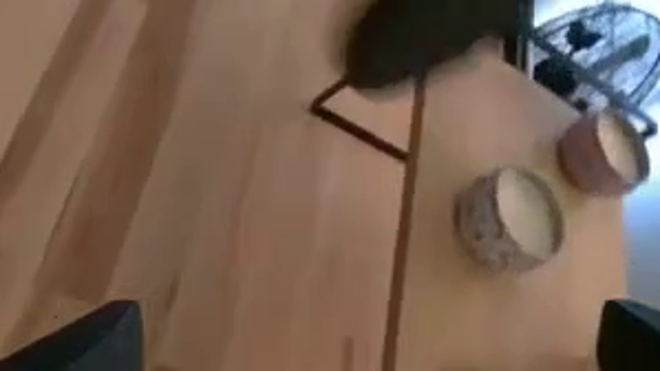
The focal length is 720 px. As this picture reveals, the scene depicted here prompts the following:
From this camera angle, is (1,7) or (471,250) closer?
(471,250)

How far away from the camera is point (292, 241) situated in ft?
1.774

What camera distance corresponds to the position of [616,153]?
50.1cm

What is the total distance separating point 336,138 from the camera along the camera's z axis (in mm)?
606

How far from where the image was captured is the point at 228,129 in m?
0.544

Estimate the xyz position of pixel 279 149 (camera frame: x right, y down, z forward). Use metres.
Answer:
(-0.040, -0.028, 0.566)

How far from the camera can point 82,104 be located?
1.573ft

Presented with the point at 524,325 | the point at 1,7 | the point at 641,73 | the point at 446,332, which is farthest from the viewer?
the point at 641,73

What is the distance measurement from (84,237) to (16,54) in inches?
5.12

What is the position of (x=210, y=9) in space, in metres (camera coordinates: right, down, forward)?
(-0.096, -0.140, 0.577)

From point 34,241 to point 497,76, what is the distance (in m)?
0.327

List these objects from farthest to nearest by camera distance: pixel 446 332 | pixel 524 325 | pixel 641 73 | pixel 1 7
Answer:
pixel 641 73
pixel 1 7
pixel 524 325
pixel 446 332

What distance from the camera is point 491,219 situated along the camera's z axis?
0.402 metres

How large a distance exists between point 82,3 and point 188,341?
25.0 centimetres

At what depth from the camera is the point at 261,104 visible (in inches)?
22.50

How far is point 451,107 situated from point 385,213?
0.538 ft

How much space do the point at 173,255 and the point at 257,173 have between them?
0.328 ft

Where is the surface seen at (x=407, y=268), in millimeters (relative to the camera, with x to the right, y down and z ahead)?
(42, 46, 392)

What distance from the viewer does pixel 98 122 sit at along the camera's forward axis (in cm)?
48.2

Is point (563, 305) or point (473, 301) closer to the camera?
point (473, 301)

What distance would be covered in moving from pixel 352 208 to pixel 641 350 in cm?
49.2

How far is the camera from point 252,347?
0.487 metres
